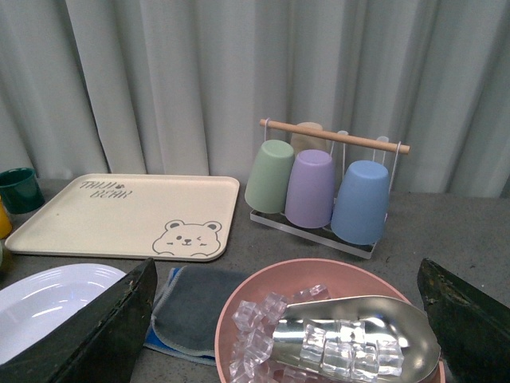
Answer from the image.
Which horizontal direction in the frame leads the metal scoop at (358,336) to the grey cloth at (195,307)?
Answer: left
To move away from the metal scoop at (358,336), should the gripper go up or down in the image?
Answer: up
